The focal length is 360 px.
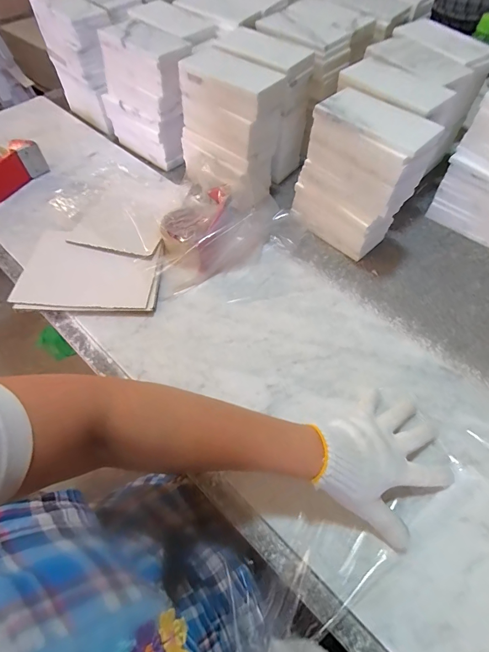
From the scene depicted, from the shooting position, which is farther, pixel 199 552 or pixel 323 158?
pixel 323 158

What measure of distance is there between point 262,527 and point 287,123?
62.3 cm

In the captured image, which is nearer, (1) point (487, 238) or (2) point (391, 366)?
(2) point (391, 366)

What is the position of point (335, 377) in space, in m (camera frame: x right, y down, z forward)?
(0.120, 0.068, 0.471)

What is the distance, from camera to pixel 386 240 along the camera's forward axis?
64.1 cm

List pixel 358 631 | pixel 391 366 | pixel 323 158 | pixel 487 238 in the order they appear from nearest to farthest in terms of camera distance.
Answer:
pixel 358 631, pixel 391 366, pixel 323 158, pixel 487 238

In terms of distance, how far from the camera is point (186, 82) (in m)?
0.583

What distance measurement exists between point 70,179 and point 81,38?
24.7 centimetres

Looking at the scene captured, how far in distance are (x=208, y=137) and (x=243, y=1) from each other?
0.486 metres

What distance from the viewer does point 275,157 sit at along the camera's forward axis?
0.663 metres

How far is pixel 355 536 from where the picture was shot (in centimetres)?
37.0

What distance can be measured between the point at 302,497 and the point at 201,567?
0.442ft

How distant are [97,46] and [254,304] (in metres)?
0.577

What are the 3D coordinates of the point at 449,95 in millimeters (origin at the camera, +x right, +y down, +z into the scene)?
(305, -344, 535)

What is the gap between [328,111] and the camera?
0.480m

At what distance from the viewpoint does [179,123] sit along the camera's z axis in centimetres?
66.8

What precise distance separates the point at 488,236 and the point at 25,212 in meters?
0.813

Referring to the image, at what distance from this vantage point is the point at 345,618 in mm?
346

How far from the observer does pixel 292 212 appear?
0.638 meters

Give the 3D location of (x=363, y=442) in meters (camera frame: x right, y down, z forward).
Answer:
(0.121, 0.119, 0.366)

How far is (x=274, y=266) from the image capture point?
572mm

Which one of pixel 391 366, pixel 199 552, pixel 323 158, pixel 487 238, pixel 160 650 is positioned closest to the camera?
pixel 160 650

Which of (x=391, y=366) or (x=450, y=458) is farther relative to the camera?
(x=391, y=366)
